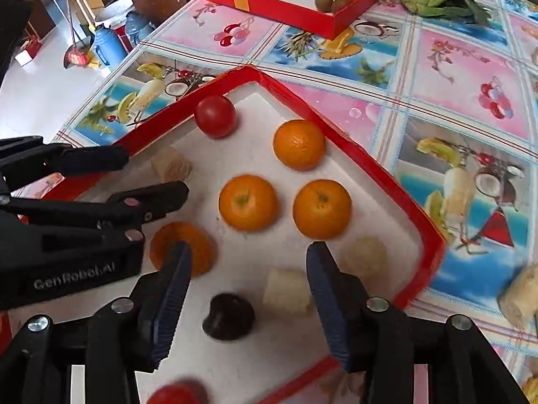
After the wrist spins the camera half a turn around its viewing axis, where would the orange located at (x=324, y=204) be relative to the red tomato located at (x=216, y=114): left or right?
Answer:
Left.
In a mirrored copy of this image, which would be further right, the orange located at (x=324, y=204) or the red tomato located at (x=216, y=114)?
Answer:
The red tomato.
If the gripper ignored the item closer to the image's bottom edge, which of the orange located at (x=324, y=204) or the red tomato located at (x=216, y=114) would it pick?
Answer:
The red tomato.
